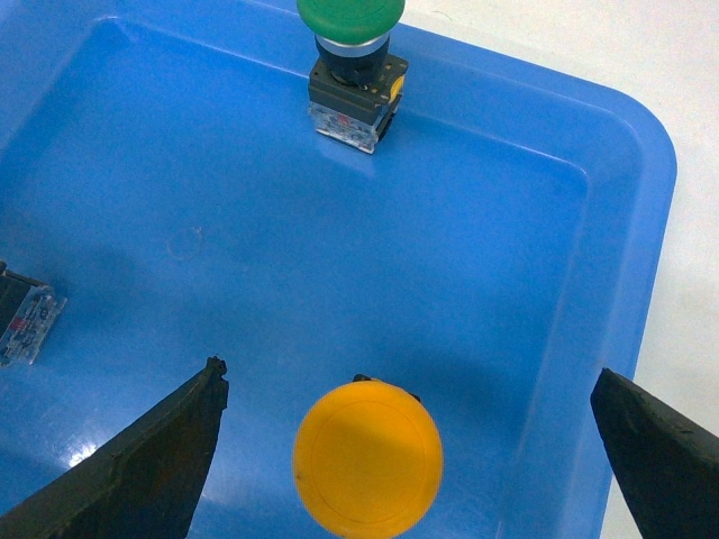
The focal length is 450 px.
Query: image from the wrist: is it up or down to get on the yellow cap seen at 367,446
Result: Down.
Query: image from the wrist: is it up or down to get on the green button seen at 343,21
Result: Up.
Query: how much to nudge the hand left or right for the green button seen at 343,21
Result: 0.019 metres to the left.
Query: Going 0.05 metres along the direction the fingers point: short of the green button seen at 343,21 still? Return a boolean.
Result: True
Query: The yellow cap seen at 367,446 sideways from the fingers: how far?
Result: 0.009 metres to the left.
